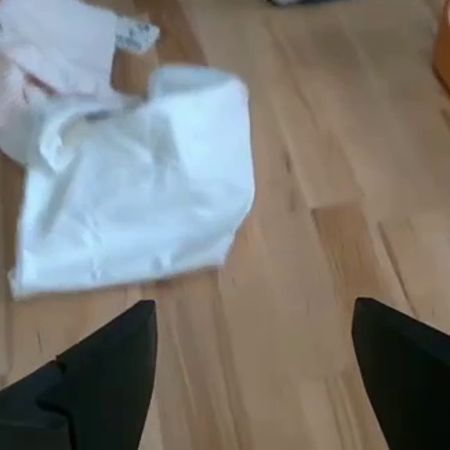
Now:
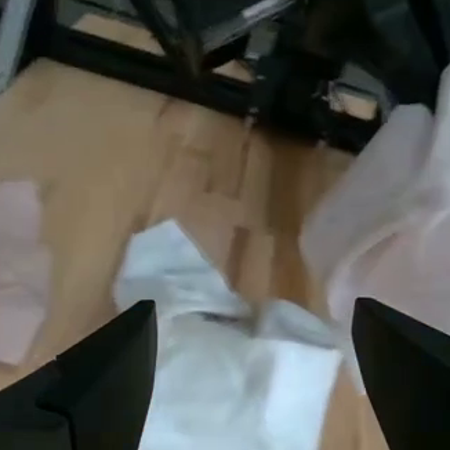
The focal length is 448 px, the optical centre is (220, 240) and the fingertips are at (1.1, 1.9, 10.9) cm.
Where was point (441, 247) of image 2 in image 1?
out of view
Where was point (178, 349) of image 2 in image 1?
[81, 156]
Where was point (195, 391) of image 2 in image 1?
[111, 185]
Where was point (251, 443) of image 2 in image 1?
[189, 201]
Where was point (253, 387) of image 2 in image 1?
[161, 153]
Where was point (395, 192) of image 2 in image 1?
out of view
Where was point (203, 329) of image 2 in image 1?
[94, 128]
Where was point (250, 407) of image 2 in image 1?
[167, 172]
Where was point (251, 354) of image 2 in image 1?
[146, 124]
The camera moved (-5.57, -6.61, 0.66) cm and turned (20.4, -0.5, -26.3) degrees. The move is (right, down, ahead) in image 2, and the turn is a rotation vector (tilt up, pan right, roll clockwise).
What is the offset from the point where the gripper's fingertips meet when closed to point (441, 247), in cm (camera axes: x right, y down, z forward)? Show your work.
In image 1: out of view, so can't triangulate
Depth ≈ 17.7 cm
Right of the camera = (x - centre x) * depth / focal length = (441 - 220) * 17.7 / 448 = 8.7 cm
Down from the camera = (y - centre y) * depth / focal length = (247 - 240) * 17.7 / 448 = 0.3 cm
From the fingertips = (right, down, depth) - fingertips = (8.7, 0.3, 17.7) - (1.1, 1.9, 10.9) = (7.6, -1.6, 6.8) cm
Between the fingers? no
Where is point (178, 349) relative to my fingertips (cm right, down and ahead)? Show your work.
In image 1: (81, 156)
Lens distortion: small
Corrected for the turn = (81, 156) rotated by (-20.4, 0.5, 26.3) degrees = (103, 261)
Shift in y = 261 - 349 = -88 px
Pixels from centre = 261 - 240 = 21 px
Depth = (focal length * move down - pixels from centre * move ahead) / shift = (448 * (-6.61) - 21 * 0.66) / (-88) = (-2961.28 - 13.86) / (-88) = -2975.14 / (-88) = 33.8 cm
Right of the camera = (x - centre x) * depth / focal length = (178 - 220) * 33.8 / 448 = -3.2 cm
Down from the camera = (y - centre y) * depth / focal length = (349 - 240) * 33.8 / 448 = 8.2 cm
From the fingertips = (right, down, depth) - fingertips = (-3.2, 8.2, 33.8) - (1.1, 1.9, 10.9) = (-4.3, 6.3, 22.9) cm
Between the fingers? no
